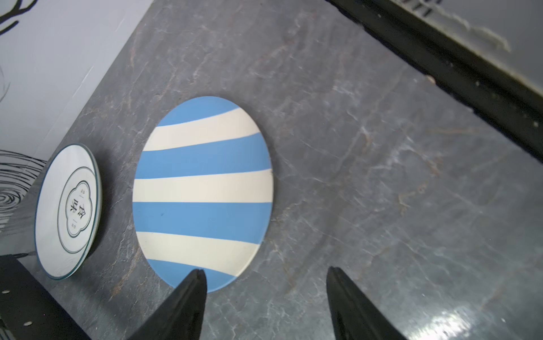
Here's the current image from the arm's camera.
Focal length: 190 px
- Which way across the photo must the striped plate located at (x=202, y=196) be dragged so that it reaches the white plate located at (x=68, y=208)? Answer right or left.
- Left.
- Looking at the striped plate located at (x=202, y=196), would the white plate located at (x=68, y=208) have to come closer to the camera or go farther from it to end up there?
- Closer.
